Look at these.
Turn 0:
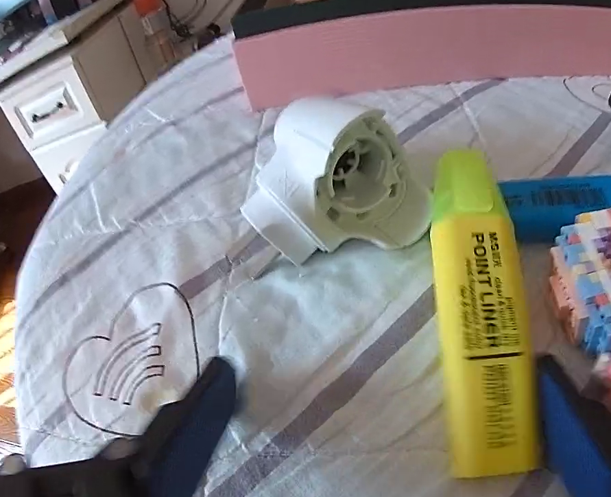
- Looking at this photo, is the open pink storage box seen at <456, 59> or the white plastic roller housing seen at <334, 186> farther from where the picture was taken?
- The open pink storage box.
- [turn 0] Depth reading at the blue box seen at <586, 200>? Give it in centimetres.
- 12.4 cm.
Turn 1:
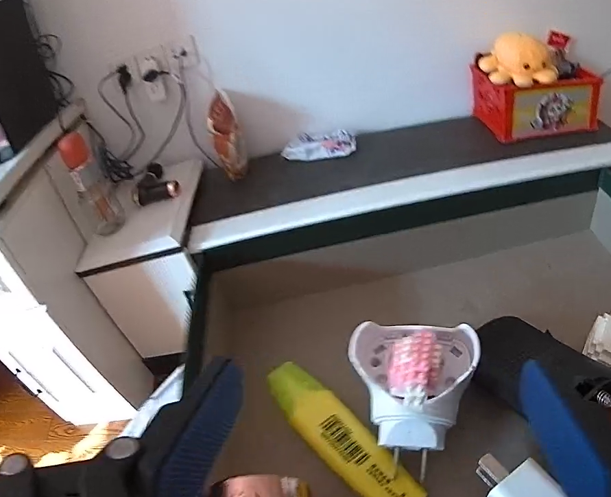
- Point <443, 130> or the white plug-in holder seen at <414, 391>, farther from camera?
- Point <443, 130>.
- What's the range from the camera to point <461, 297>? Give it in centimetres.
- 25.3 cm.
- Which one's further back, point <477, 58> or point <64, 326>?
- Point <477, 58>.
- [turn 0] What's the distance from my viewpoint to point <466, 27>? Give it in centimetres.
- 19.4 cm.
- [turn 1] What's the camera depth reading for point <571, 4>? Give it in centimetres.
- 92.2 cm.
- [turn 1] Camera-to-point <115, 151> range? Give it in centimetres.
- 115.3 cm.
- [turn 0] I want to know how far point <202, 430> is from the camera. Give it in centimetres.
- 9.2 cm.
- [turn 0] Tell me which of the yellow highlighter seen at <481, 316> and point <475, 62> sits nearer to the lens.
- The yellow highlighter seen at <481, 316>.
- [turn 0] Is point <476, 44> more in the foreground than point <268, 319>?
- No.
